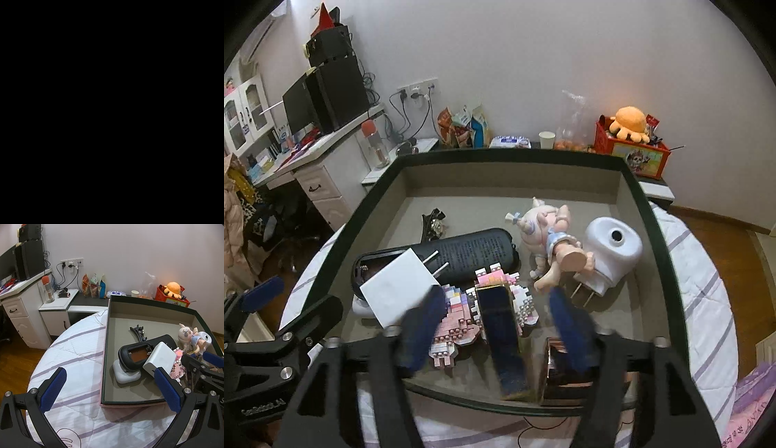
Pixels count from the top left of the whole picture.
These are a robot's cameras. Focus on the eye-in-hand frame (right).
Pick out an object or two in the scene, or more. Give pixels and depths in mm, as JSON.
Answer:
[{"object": "white charger", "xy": [400, 288], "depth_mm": 127}, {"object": "black hair clip", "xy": [432, 224], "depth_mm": 214}, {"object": "pink brick model", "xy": [465, 310], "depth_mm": 140}, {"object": "dark-rimmed grey box", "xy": [513, 156], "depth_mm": 226}, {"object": "dark blue-and-gold box", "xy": [504, 331], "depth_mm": 114}]

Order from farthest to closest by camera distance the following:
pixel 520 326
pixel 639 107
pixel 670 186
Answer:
pixel 670 186 > pixel 639 107 > pixel 520 326

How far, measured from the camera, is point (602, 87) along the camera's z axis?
0.70 m

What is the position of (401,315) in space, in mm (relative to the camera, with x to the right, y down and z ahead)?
(-59, 50, 118)

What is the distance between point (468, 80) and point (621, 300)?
3.436 feet

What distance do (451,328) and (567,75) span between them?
1.02 m

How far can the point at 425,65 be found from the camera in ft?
2.45

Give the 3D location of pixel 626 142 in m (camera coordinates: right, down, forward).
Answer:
(0.527, -0.377, 0.677)

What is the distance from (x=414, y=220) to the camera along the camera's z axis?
240 millimetres

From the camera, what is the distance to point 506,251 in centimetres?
18.2

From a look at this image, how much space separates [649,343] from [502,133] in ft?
3.58

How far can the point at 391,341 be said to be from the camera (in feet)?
0.22

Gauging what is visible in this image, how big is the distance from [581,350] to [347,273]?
0.20 metres

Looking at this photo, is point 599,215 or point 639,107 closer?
point 599,215

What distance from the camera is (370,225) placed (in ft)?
0.67

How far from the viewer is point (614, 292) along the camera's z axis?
160 mm

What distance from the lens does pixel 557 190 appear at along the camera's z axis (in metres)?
0.24

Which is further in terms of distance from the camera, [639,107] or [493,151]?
[639,107]
